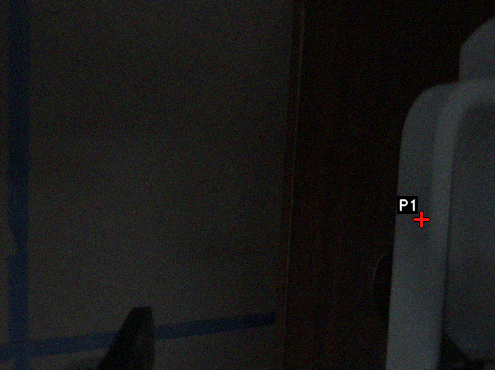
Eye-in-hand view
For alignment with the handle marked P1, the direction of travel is right.
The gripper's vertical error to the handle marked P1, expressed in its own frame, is 4.8cm up.
